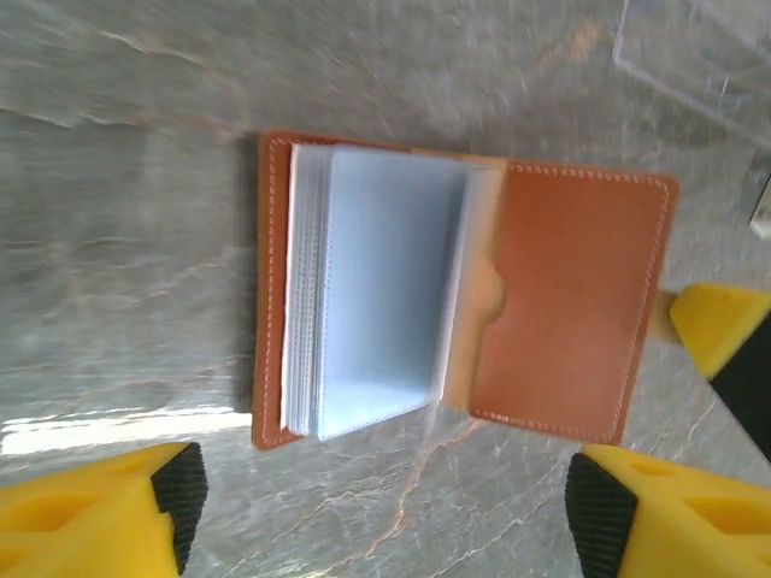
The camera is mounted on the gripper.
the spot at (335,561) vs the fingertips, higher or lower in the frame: lower
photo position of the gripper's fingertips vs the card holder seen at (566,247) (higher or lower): lower
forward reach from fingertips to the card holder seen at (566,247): 9.3cm
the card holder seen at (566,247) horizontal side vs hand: right
